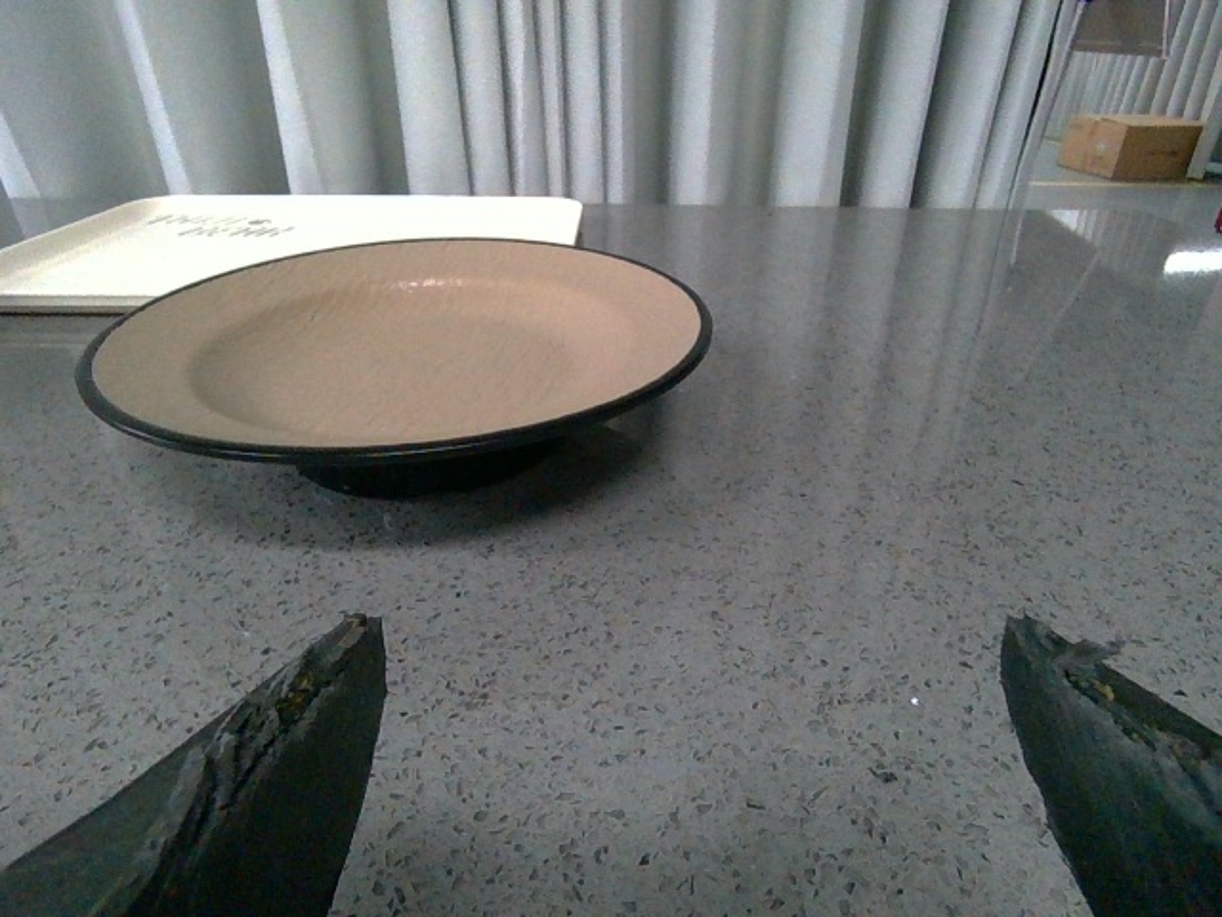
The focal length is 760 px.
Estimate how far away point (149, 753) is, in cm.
17.3
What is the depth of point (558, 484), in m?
0.276
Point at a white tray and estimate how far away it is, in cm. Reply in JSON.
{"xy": [115, 260], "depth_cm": 54.5}
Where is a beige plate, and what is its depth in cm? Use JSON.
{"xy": [401, 342], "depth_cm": 34.1}
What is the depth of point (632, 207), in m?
0.694
